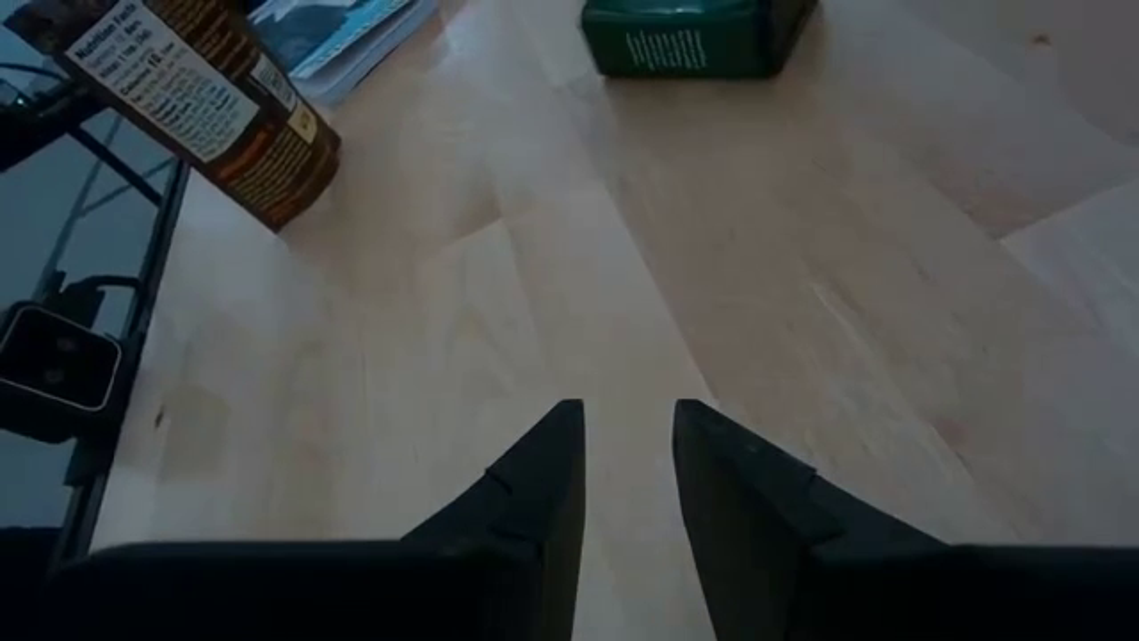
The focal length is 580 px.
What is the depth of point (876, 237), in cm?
16.9
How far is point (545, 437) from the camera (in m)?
0.09
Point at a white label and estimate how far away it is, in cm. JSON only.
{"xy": [132, 54], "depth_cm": 23.7}
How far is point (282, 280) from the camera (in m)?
0.28
